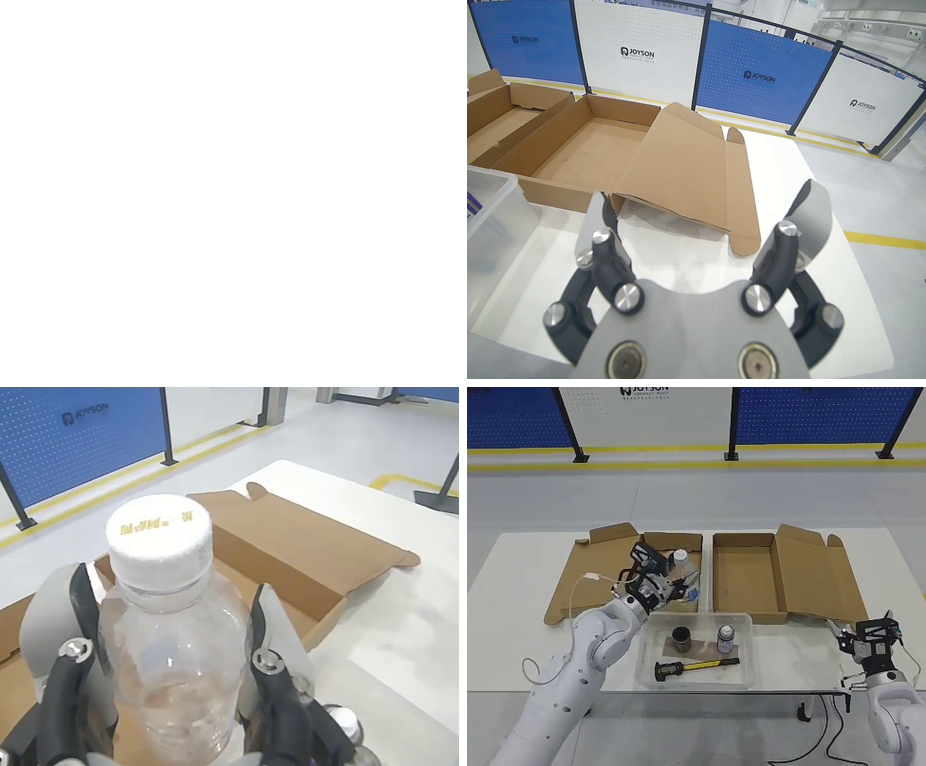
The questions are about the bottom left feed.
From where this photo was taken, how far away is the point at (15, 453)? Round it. 71 inches
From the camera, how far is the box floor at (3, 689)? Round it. 13 inches
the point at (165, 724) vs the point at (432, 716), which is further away the point at (432, 716)
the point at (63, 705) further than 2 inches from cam yes
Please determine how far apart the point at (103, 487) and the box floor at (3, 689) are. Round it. 96 inches
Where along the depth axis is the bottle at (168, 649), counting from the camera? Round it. 4 inches
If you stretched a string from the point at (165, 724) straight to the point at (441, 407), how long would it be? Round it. 211 inches
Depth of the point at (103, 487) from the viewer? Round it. 96 inches
